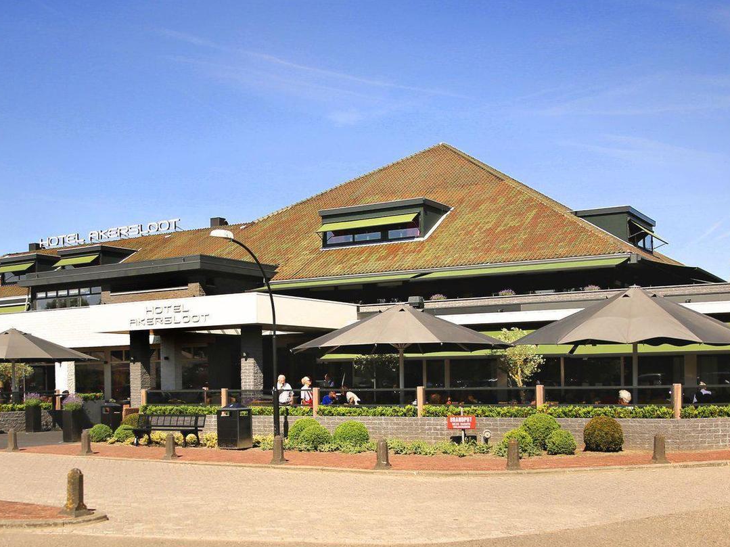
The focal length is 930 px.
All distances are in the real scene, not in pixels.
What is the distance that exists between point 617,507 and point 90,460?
13.6 meters

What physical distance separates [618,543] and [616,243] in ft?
87.6

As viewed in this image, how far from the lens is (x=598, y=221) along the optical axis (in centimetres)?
4152

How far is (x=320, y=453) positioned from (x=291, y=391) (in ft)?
16.3

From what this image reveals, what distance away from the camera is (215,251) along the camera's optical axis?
48.3 m

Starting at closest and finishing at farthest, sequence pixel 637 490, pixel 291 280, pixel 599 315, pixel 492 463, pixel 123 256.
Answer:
pixel 637 490 → pixel 492 463 → pixel 599 315 → pixel 291 280 → pixel 123 256

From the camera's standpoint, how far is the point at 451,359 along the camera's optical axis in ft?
114

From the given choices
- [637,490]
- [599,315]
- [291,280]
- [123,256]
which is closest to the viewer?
[637,490]

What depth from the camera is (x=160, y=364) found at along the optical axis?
37216 mm

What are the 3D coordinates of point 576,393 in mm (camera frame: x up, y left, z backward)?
(-3211, -5640, -24867)

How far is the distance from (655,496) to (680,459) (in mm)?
5612

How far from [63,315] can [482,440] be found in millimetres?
23147

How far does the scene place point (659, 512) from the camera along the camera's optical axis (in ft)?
42.4

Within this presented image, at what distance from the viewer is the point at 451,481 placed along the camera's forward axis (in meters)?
17.5

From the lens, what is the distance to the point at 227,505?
14.3 m

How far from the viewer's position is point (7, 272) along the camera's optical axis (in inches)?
2091

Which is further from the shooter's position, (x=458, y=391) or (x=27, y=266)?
(x=27, y=266)

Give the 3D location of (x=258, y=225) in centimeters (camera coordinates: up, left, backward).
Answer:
(264, 589, -5135)

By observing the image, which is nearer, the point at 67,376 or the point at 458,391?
the point at 458,391

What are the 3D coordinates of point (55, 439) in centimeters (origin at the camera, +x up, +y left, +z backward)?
(-506, 940, -2820)

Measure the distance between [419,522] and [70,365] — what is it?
32270 millimetres

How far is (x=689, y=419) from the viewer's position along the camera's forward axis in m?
21.9
